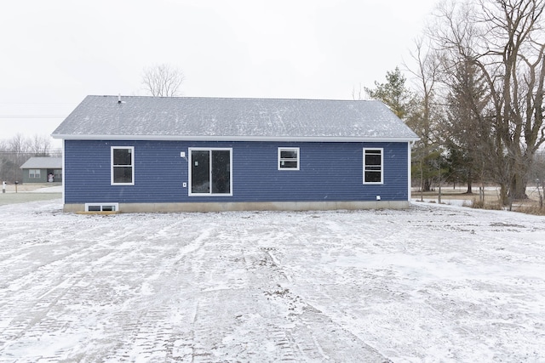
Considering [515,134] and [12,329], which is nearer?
[12,329]

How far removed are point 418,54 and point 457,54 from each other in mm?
10937

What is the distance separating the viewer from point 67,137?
546 inches

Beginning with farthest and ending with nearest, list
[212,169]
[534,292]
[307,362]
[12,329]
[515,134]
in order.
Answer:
[515,134], [212,169], [534,292], [12,329], [307,362]

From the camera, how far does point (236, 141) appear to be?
14.8 m

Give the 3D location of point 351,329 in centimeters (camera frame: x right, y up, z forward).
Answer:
(70, -132, 371)

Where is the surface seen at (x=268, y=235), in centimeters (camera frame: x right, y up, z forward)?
(-9, -121, 933)

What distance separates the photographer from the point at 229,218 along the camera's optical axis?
1273cm

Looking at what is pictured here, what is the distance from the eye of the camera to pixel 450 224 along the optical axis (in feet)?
37.9

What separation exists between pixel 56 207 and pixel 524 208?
58.4 ft

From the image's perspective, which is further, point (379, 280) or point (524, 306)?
point (379, 280)

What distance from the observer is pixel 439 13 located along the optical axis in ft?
71.1

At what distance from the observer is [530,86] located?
18.1 metres

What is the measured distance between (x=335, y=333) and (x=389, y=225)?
7.79 m

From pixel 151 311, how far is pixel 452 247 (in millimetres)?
5843

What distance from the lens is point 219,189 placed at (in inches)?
584

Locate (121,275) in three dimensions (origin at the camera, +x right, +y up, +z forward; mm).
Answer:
(-2042, -1277, 5605)

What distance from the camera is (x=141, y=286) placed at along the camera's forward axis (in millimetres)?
5121

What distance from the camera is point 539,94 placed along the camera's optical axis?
19.3 meters

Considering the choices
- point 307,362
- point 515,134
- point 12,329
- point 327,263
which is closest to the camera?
point 307,362

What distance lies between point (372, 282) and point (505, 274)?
197cm

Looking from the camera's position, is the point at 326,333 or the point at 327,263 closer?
the point at 326,333

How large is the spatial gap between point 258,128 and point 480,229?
322 inches
